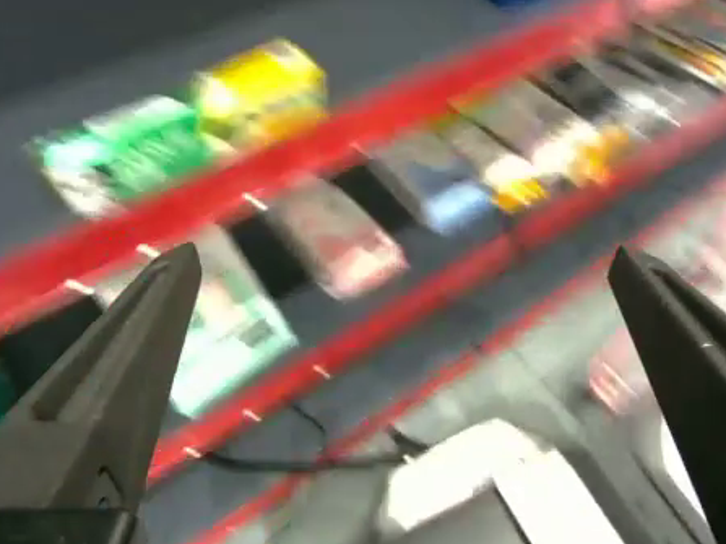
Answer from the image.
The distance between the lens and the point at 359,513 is 42 in.
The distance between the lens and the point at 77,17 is 19 in.
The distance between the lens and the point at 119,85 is 17 in.
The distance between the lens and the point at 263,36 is 19 in.
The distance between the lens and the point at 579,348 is 51 in.
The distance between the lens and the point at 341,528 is 41 in.
